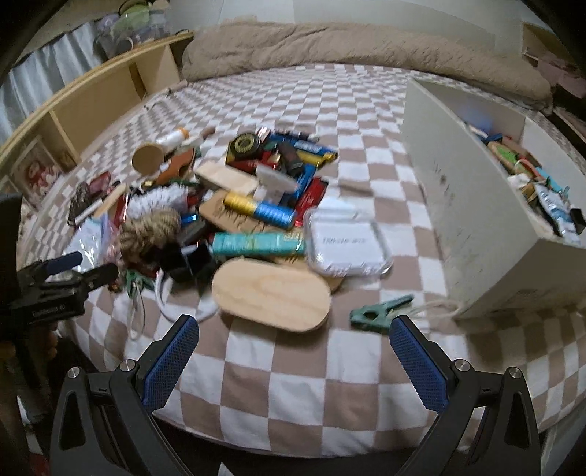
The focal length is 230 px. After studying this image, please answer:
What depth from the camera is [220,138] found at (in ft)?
1.294

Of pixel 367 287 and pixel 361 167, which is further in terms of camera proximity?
pixel 361 167

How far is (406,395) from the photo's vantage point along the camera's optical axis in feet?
0.400

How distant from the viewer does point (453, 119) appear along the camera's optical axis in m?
0.134

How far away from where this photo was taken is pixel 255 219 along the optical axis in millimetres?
218

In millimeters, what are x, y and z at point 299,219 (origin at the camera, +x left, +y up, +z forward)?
(-4, 33, 226)

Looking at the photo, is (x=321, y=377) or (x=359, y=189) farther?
(x=359, y=189)

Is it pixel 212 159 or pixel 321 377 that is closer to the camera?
pixel 321 377

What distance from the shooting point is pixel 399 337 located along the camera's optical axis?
9.3 centimetres

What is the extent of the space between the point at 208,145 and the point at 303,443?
0.475 meters

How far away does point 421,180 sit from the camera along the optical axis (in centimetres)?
23.9

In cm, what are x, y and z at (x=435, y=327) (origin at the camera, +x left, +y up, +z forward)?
(-11.1, -5.9, 14.7)

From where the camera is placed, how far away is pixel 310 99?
0.455 metres

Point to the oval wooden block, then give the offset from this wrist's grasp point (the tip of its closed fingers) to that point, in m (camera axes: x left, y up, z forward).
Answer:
(271, 295), offset (0.018, 0.006, 0.028)

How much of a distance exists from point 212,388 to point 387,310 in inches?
5.79

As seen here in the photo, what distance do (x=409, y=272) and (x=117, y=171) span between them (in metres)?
0.602

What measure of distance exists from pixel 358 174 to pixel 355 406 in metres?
0.253

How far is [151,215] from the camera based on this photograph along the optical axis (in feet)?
0.694
